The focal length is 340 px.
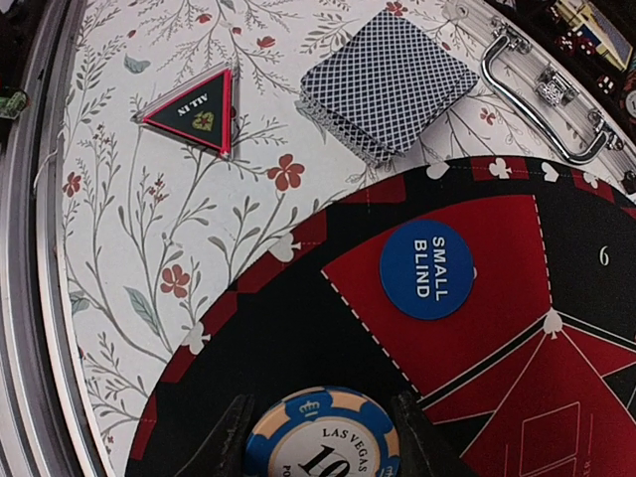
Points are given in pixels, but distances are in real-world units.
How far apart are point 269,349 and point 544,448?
16.4cm

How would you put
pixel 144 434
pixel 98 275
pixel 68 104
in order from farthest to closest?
pixel 68 104, pixel 98 275, pixel 144 434

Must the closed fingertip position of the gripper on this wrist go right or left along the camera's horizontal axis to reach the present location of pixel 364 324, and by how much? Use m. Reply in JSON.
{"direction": "right", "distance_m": 0.019}

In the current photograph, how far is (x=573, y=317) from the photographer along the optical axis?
0.509ft

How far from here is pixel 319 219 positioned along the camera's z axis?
0.161m

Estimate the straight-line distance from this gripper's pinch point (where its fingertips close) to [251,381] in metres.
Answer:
0.058

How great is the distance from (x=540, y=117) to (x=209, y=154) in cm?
20.7

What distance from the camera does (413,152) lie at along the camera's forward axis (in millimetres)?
177

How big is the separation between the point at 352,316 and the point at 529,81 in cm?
20.9

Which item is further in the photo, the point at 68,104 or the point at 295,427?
the point at 68,104

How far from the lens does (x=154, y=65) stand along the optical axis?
186 mm

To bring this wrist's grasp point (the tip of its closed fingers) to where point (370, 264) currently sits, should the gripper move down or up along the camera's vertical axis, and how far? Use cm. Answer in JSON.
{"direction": "up", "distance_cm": 3.9}

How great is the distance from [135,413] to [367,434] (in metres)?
0.124

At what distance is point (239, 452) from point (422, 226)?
0.129m

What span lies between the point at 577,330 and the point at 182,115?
0.849ft

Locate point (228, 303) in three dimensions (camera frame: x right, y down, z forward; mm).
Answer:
(-42, 31, 149)

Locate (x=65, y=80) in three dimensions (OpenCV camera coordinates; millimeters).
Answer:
(-187, -114, 182)

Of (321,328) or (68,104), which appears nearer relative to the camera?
(321,328)

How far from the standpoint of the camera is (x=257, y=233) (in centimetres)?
16.0

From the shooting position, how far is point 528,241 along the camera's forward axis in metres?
0.165

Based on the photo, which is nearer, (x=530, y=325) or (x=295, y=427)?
(x=295, y=427)

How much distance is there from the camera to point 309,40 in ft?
0.643

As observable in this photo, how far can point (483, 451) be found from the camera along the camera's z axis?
135mm

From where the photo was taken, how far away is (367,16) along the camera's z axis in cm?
20.7

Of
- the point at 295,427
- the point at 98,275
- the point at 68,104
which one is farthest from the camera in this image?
the point at 68,104

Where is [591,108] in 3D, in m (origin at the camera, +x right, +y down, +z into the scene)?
(0.188, -0.088, 0.170)

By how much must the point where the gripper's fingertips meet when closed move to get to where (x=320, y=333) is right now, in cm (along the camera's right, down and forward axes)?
(-0.1, -0.9, 5.4)
